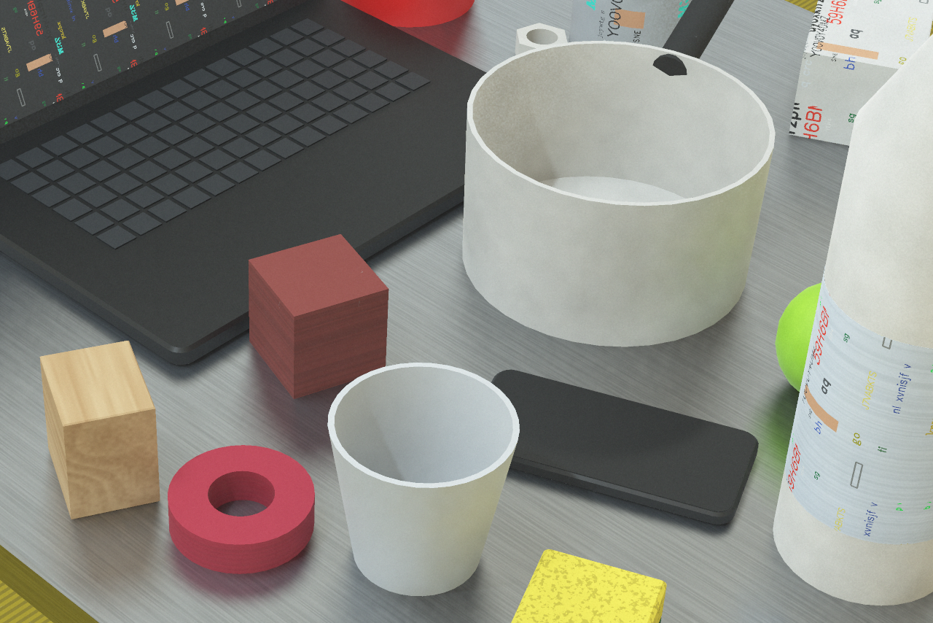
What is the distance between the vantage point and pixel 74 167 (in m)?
1.19

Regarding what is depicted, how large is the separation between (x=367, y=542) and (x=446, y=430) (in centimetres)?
7.2

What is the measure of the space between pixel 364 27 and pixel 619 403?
15.87 inches

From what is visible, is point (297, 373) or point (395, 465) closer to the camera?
point (395, 465)

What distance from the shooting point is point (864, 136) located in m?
0.84

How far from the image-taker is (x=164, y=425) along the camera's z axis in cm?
103.0

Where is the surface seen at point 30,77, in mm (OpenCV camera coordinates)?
(-263, -141, 1214)

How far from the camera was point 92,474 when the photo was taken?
95.9 centimetres

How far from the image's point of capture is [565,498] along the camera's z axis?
1.00m

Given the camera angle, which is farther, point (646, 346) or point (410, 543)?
point (646, 346)

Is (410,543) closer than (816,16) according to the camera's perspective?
Yes

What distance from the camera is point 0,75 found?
3.933ft

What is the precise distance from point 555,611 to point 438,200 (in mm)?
351

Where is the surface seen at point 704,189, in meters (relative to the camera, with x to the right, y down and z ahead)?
(0.142, -0.073, 1.200)

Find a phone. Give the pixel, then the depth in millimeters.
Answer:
(628,448), 1023 millimeters

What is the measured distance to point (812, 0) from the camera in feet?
10.38

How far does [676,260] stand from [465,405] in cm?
17.7

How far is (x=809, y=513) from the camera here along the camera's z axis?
37.21 inches
